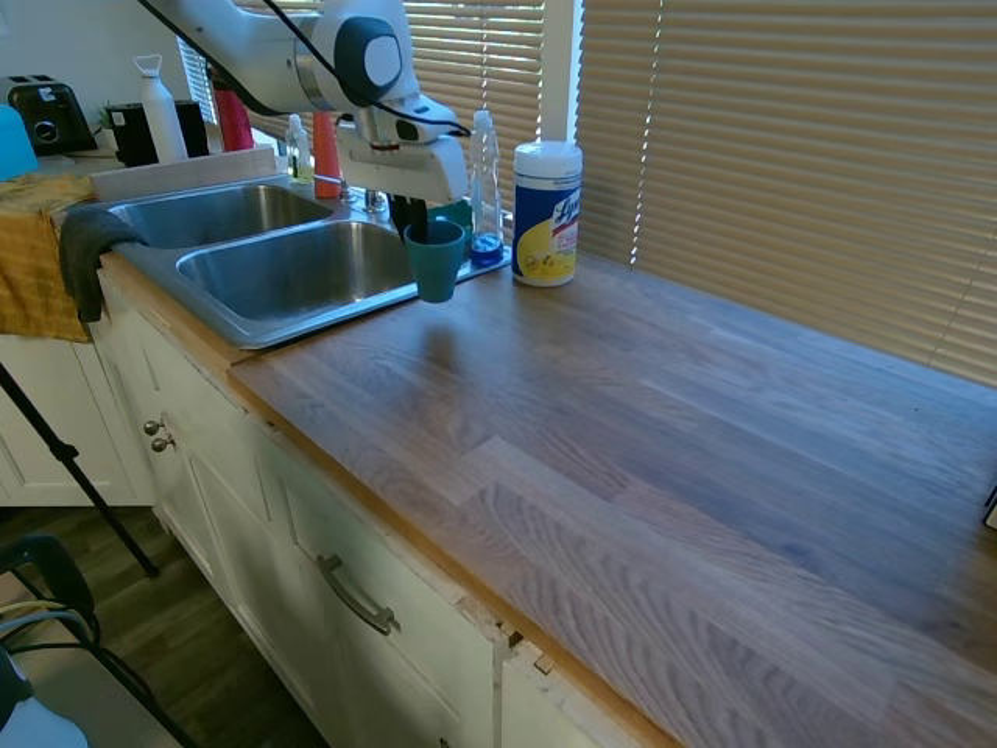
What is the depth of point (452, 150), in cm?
74.1
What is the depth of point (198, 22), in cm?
56.6
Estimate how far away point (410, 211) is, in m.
0.83
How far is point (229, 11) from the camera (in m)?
0.60
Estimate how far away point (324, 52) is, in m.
0.61
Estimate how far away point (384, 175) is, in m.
0.81
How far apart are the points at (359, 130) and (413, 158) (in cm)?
7.3
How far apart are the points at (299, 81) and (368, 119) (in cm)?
11.2
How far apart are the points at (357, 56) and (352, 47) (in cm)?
0.9
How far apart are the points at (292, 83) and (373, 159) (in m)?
0.18
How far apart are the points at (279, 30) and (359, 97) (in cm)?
9.9
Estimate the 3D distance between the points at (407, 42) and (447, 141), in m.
0.11
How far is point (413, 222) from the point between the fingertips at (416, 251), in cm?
5.5
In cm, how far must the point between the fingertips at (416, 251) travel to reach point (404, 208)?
7.1
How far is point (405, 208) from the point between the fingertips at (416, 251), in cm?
7.2
